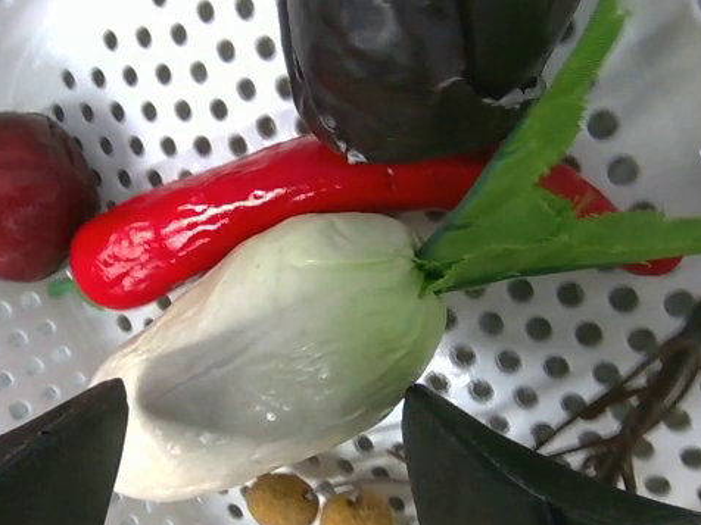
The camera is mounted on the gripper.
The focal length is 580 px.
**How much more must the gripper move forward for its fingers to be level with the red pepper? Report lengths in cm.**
4.0 centimetres

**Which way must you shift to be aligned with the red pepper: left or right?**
Left

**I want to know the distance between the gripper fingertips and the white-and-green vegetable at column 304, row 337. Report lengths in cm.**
3.1 centimetres

